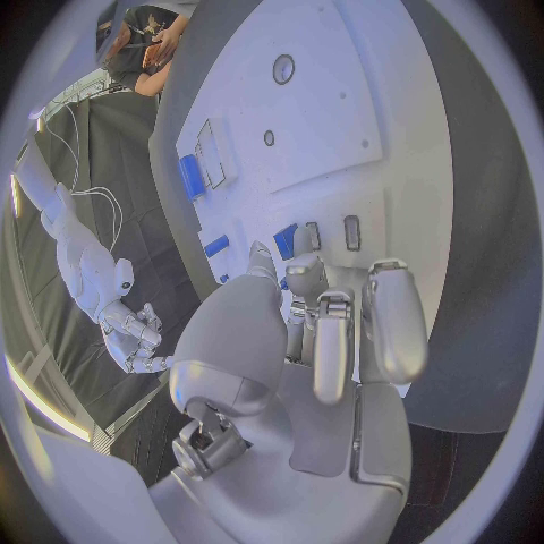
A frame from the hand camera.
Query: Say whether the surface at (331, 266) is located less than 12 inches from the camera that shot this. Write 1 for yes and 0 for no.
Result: 1
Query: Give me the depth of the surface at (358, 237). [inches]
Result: 4.2 inches
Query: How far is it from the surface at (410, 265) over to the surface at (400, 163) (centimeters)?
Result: 6.1 centimeters
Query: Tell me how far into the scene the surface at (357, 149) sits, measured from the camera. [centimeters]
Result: 8.0 centimeters
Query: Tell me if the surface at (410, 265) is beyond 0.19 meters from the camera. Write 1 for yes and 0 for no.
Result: 0
